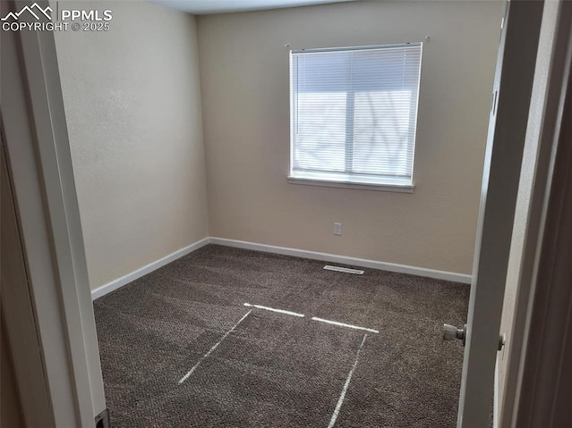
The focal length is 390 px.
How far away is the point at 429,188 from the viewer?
3.49 m

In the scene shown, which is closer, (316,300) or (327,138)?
(316,300)

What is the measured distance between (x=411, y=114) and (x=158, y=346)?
2740mm

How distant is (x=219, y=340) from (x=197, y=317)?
1.27ft

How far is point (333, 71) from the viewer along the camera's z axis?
364 cm

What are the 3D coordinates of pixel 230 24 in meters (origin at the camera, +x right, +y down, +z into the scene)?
(-0.55, -1.89, 3.91)

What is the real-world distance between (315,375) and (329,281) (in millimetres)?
1339

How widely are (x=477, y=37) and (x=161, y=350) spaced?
326 cm

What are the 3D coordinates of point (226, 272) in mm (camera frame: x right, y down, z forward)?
(-565, 565, 3757)

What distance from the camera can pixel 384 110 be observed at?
352cm

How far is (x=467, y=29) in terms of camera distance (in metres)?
3.07

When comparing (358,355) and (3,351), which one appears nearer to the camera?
(3,351)

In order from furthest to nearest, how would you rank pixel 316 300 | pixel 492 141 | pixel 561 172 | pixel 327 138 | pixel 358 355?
pixel 327 138
pixel 316 300
pixel 358 355
pixel 492 141
pixel 561 172

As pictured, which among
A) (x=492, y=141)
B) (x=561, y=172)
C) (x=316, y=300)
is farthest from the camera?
(x=316, y=300)

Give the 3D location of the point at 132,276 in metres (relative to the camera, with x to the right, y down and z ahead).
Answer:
(-1.41, 0.58, 3.61)

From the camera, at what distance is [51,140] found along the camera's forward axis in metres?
0.65

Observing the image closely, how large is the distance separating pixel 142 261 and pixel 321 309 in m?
1.80

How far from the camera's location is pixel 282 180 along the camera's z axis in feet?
13.4

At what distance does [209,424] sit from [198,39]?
3625mm

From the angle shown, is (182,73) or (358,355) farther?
(182,73)

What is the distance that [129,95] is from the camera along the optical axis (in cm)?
338

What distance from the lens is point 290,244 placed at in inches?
166

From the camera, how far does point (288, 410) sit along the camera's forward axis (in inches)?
79.1
